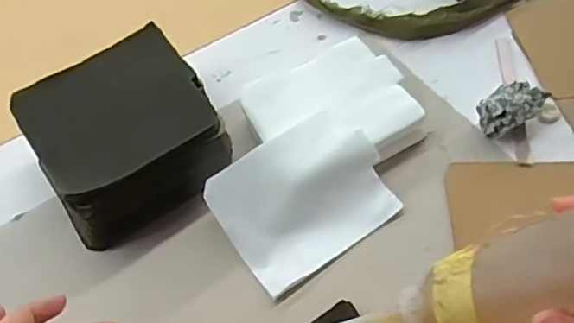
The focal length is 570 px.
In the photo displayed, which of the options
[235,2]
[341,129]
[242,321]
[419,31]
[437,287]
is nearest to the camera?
[437,287]

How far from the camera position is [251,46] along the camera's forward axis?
0.571 metres

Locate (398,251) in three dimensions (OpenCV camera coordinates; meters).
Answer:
(0.083, 0.067, 0.426)

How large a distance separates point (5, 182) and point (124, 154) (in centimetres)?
13.8

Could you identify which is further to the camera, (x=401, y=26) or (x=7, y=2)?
(x=7, y=2)

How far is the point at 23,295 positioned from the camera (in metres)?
0.425

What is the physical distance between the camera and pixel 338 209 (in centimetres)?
44.4

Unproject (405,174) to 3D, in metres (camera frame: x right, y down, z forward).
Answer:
(0.096, 0.011, 0.464)

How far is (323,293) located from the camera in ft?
1.355

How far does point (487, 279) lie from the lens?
299 mm

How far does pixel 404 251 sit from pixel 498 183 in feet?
0.337

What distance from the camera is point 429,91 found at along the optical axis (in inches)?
20.48

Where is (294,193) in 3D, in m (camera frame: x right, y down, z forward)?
(0.006, 0.024, 0.441)

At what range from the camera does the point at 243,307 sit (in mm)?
414

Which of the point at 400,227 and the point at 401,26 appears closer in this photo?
the point at 400,227

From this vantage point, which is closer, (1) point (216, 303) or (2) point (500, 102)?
(1) point (216, 303)

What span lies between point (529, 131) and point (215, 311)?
299mm

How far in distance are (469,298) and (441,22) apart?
0.318m

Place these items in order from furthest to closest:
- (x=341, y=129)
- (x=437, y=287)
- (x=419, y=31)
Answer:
(x=419, y=31)
(x=341, y=129)
(x=437, y=287)

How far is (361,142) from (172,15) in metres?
0.280

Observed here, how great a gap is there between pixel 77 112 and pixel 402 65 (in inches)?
11.45

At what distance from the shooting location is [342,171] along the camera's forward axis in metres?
0.448

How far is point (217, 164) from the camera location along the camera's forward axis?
47.4 cm
